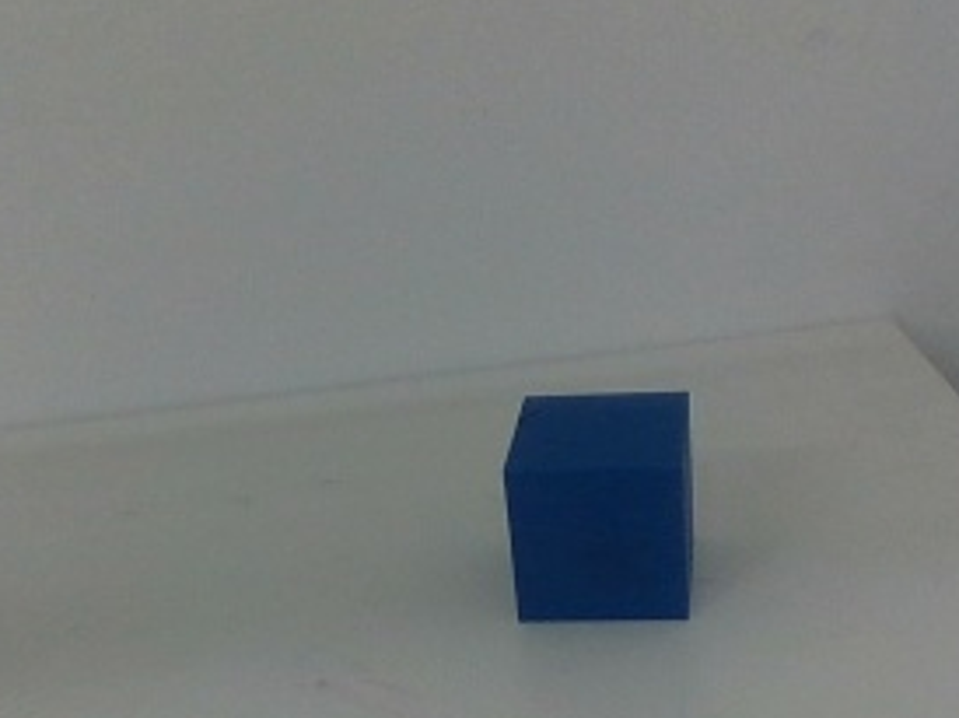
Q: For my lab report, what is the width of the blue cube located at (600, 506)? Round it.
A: 5 centimetres
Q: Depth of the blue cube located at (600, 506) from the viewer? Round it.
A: 43 centimetres
